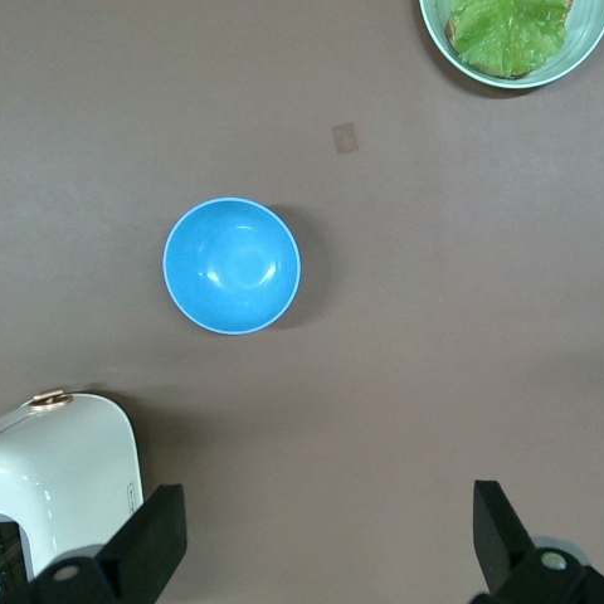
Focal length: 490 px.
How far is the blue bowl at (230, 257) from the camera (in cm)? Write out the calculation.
Actual size: about 13.5 cm
Edge pixels: (232, 198), (232, 334)
Size in the image = 334 - 198 = 136 px
Depth = focal length * actual size / size in the image = 490 * 13.5 / 136 = 48.6 cm
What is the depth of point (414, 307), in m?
0.54
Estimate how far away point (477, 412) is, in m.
0.56
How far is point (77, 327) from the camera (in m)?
0.54
